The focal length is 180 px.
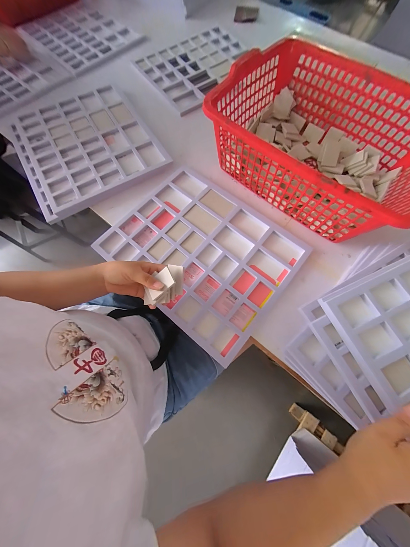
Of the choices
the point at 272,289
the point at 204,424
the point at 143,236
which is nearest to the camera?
the point at 272,289

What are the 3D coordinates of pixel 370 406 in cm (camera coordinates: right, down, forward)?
(24.9, 19.9, 26.8)

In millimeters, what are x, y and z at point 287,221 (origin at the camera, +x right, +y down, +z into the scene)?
(221, -139, 476)

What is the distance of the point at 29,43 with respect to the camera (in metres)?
0.856

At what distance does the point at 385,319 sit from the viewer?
0.941ft

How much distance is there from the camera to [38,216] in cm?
104.5

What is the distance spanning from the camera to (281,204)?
452mm

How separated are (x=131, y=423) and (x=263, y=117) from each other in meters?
0.755

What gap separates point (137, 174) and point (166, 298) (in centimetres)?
40.1

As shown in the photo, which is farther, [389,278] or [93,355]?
[389,278]

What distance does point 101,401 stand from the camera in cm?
19.1

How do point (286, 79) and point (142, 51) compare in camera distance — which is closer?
point (286, 79)

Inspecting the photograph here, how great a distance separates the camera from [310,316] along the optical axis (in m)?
0.343

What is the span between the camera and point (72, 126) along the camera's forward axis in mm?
575

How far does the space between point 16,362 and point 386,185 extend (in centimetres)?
79.1

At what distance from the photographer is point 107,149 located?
0.536 metres

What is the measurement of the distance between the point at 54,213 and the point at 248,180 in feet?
1.709

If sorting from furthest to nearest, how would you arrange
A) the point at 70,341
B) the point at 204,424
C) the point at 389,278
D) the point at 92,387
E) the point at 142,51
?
the point at 204,424, the point at 142,51, the point at 389,278, the point at 70,341, the point at 92,387

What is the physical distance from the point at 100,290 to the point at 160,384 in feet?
0.743

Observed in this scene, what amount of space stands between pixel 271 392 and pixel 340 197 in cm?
121.6

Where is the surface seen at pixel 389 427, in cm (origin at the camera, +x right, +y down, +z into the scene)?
(23.1, 19.3, 22.4)

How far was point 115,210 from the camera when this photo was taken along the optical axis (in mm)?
487
